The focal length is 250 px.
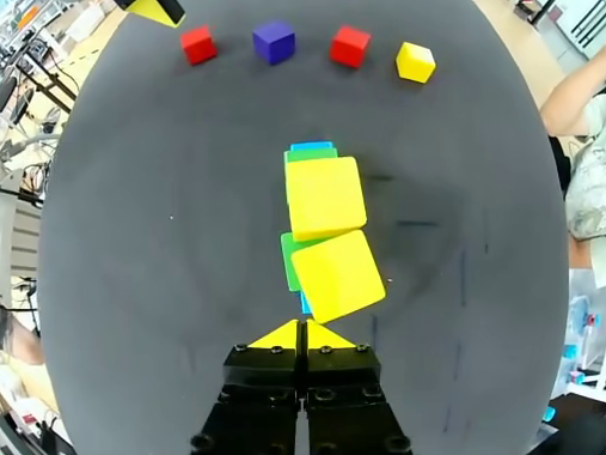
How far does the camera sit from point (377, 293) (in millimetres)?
95

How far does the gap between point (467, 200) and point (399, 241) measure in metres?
0.081

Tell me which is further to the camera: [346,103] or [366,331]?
[346,103]

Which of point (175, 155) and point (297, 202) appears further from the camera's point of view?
point (175, 155)

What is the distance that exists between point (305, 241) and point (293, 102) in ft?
0.505

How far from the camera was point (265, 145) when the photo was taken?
19.8cm

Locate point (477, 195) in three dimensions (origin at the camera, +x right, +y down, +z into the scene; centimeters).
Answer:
(16.1, -3.0, 19.3)

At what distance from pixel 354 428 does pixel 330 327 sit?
13.4 cm

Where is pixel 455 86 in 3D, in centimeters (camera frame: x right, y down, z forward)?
(17.1, -16.0, 21.4)

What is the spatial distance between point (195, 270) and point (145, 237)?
0.185 ft

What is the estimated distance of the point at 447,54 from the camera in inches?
8.81

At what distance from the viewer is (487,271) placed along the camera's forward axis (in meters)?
0.181

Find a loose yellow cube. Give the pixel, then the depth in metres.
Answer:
[415,60], 0.187 metres

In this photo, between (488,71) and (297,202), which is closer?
(297,202)

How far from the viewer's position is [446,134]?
0.203 meters

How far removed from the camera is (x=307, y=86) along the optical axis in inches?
8.22

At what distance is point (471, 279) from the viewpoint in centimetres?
18.0

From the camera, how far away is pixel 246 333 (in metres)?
0.173
